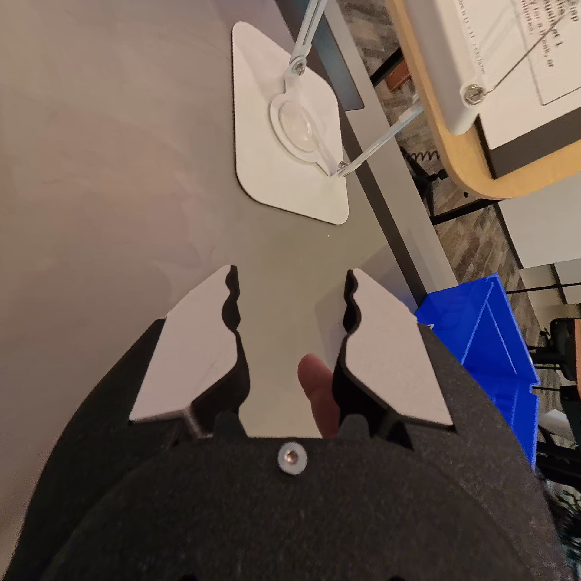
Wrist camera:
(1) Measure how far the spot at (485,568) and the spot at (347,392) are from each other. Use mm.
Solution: 39
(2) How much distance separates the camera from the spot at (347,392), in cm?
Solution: 7.1
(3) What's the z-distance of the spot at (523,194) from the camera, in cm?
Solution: 18.1
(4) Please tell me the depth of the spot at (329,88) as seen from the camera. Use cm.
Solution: 36.9
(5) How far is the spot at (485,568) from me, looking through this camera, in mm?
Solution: 37
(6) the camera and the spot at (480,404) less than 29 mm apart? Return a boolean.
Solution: false
